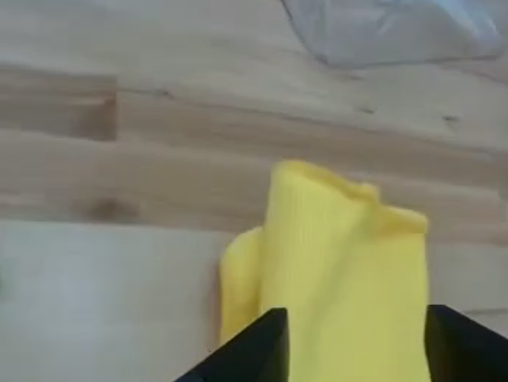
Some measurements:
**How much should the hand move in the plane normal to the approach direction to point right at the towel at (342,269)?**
right by 0.4 centimetres, down by 3.0 centimetres

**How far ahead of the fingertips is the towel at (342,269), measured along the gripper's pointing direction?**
10.6 centimetres

